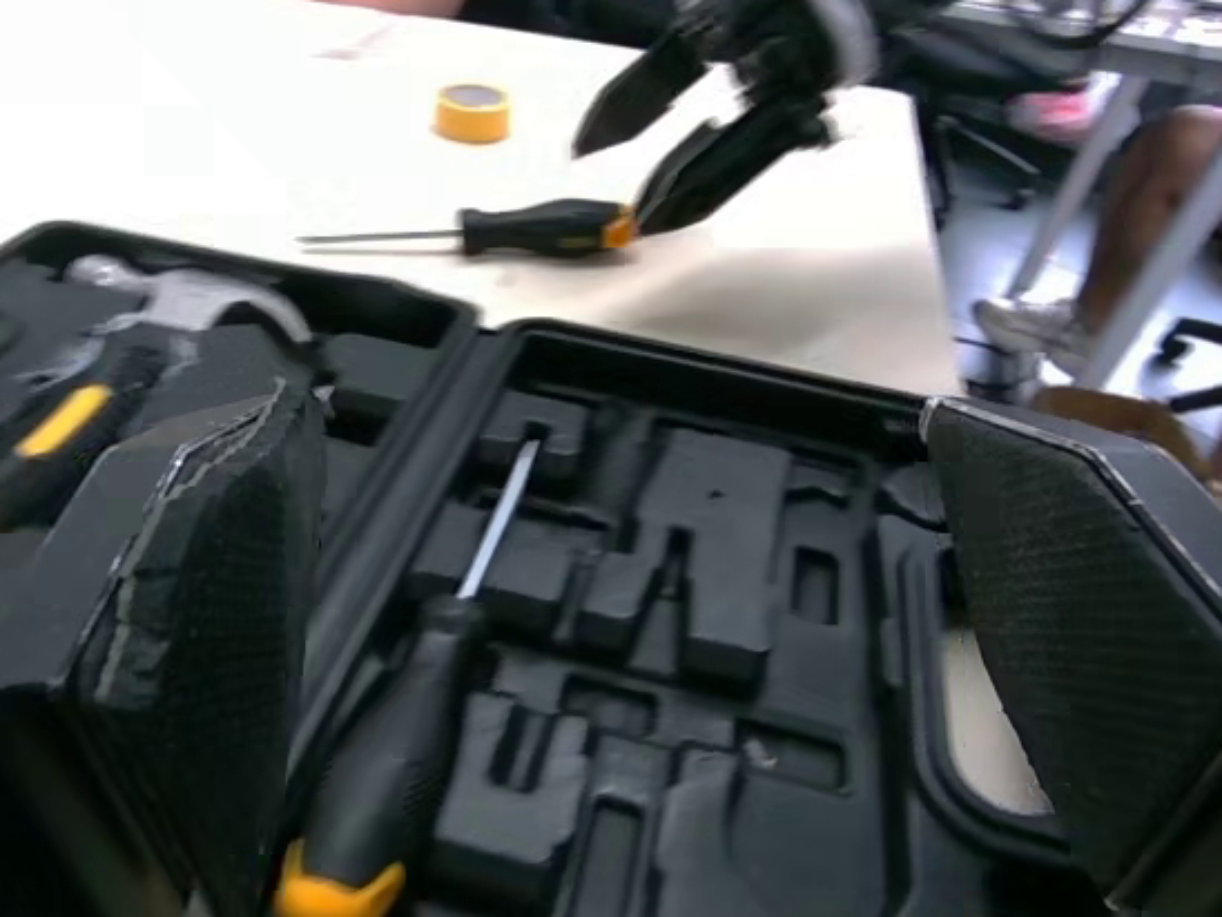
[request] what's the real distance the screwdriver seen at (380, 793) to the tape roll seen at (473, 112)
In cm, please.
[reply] 43.5cm
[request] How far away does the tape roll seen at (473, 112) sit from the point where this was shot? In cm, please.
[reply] 50.9cm
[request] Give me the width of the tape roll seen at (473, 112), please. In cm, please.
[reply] 4.4cm
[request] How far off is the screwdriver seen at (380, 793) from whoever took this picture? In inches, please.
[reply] 7.1in
